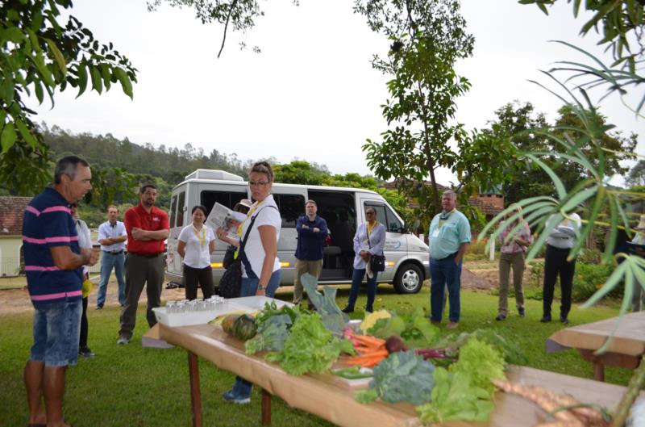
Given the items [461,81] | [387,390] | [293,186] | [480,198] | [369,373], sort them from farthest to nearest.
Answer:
[480,198]
[293,186]
[461,81]
[369,373]
[387,390]

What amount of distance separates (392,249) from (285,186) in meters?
2.90

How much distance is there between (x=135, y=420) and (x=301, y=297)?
207 inches

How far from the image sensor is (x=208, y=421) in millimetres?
3578

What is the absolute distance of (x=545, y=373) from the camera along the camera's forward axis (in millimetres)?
1921

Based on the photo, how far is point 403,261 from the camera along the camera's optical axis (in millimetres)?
11398

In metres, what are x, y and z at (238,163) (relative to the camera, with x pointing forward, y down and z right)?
(79.88, -8.32, -14.03)

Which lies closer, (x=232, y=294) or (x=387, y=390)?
(x=387, y=390)

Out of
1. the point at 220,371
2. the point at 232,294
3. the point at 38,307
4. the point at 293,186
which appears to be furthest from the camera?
the point at 293,186

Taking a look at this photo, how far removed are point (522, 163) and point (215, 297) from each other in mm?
5353

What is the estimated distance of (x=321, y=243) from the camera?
8.48m

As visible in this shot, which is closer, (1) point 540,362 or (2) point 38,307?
(2) point 38,307

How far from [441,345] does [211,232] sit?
17.9ft

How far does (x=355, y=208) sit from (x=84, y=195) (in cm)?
745

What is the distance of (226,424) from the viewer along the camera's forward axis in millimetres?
3553

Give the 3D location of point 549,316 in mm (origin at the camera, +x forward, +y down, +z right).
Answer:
(7711, 1659, 3648)

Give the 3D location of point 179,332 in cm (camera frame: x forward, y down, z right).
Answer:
(279, 69, -83)

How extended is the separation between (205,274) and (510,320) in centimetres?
497

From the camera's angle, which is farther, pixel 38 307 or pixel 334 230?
pixel 334 230

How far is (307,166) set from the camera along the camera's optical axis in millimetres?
20312

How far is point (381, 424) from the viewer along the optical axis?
146 cm

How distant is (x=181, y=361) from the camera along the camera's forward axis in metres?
5.34

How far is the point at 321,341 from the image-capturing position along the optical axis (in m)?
1.97
